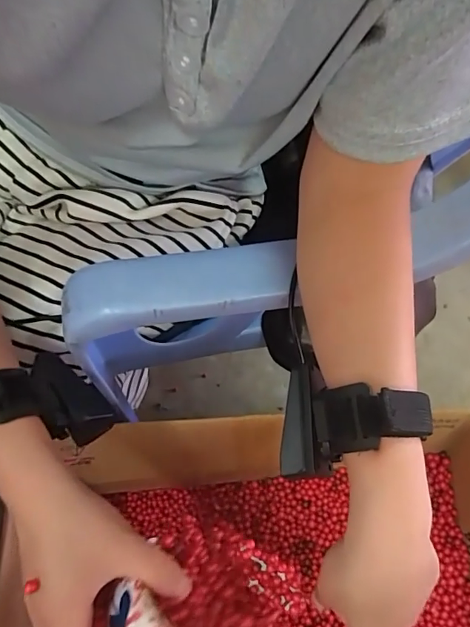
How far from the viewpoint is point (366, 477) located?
21.2cm

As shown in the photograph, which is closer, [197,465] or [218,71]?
[218,71]

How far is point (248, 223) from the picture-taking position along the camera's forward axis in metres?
0.456

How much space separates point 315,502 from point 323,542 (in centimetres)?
4.3

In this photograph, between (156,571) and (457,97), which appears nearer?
(457,97)

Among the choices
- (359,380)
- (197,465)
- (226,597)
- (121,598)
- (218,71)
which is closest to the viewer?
(218,71)

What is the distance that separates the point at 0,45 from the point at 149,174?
18.3cm

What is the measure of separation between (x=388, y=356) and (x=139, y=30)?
0.598 feet

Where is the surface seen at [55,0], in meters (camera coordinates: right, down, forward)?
(-0.062, -0.107, 0.181)

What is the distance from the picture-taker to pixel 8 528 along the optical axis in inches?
14.96

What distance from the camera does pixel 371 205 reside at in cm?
24.8

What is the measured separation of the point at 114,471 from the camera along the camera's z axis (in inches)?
17.12

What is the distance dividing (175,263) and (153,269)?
0.047 feet

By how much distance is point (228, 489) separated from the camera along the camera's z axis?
1.679ft

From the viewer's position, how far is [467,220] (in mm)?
284

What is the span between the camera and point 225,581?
0.302m

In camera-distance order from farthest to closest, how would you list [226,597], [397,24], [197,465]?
[197,465] > [226,597] > [397,24]

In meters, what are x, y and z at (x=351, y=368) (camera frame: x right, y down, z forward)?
(0.062, 0.030, 0.232)

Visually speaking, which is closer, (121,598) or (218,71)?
(218,71)

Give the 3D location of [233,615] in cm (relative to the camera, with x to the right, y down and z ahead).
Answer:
(-0.1, 20.3, 27.9)

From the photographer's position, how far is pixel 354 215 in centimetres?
25.1

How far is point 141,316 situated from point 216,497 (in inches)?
12.07
